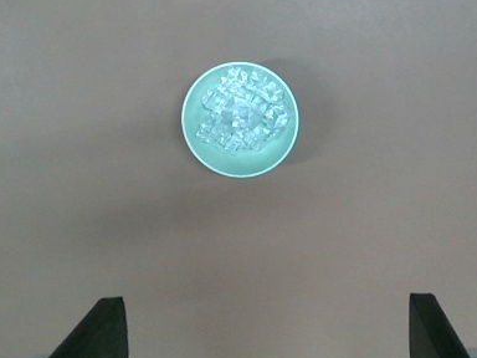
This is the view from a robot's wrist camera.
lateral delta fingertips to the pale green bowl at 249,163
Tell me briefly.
4.7 cm left or so.
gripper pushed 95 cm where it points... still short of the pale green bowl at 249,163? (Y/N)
N.
